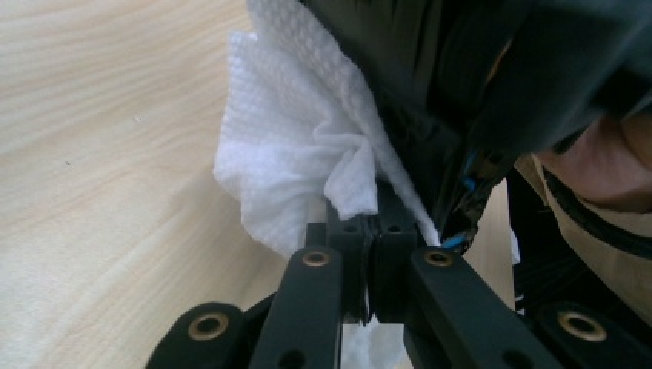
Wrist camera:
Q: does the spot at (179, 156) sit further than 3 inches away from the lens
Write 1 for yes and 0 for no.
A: 1
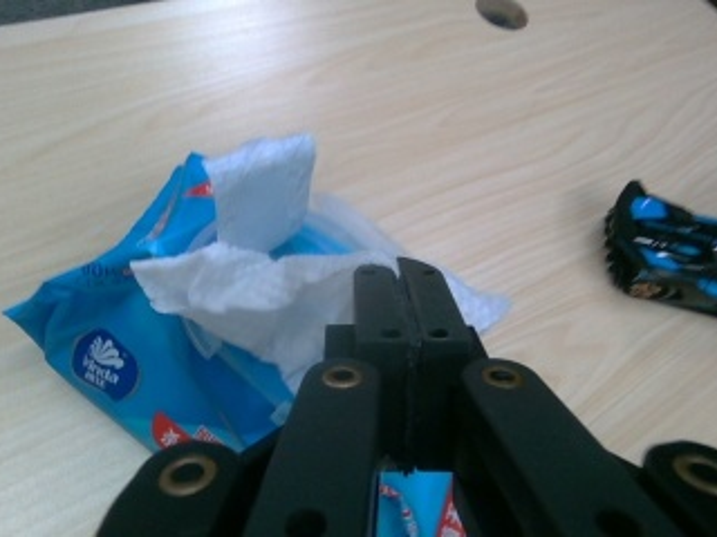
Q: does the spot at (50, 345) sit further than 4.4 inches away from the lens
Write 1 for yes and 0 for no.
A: 1
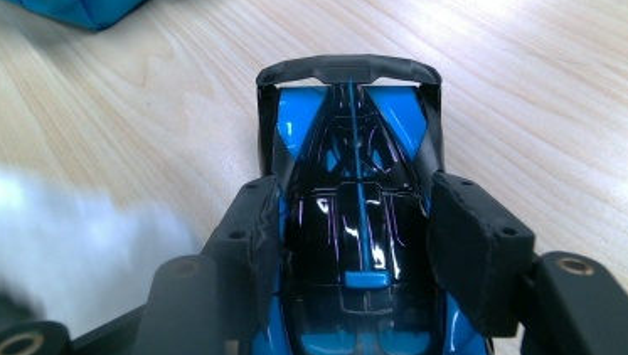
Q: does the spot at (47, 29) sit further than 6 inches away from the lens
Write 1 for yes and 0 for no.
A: 1
